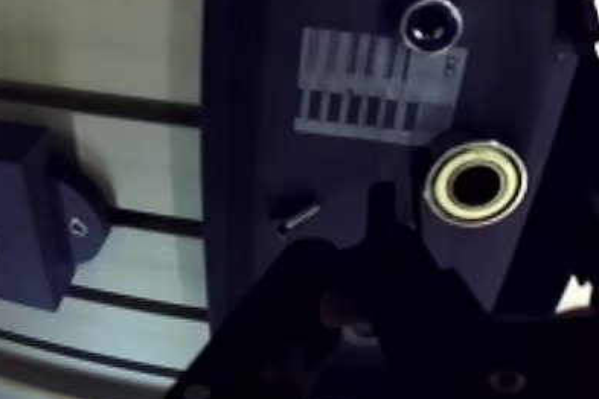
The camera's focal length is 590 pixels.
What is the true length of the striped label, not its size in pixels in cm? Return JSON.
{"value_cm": 5.0}
